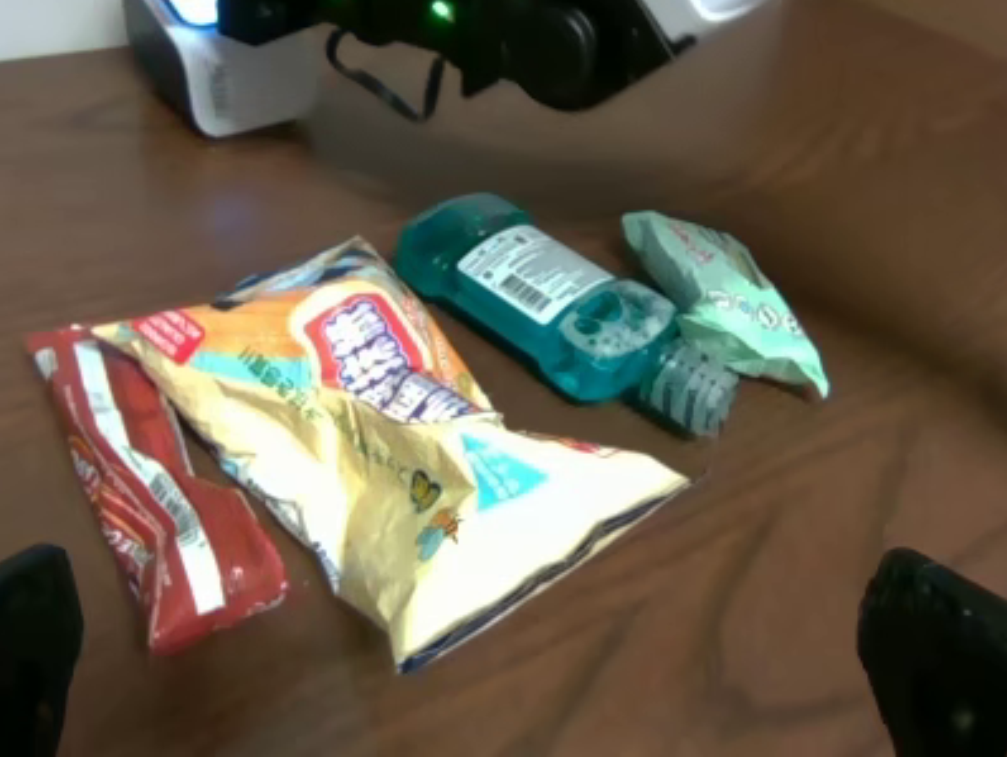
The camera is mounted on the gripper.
Question: To carry the red packet located at (x=196, y=555) over to the green packet located at (x=737, y=322), should the arm head toward the right side of the frame?
Answer: yes

Question: In which direction, rightward or leftward from the camera, would a sideways sweep of the teal Listerine bottle located at (x=578, y=317) bring it into contact with the red packet located at (x=196, y=555)?
Answer: leftward

Question: For someone behind the camera facing the same way, is the green packet located at (x=737, y=322) on their left-hand side?
Answer: no

Question: With pixel rows counted downward from the top edge, which has the larger row number, the green packet located at (x=737, y=322) or the red packet located at (x=196, y=555)?
Answer: the red packet

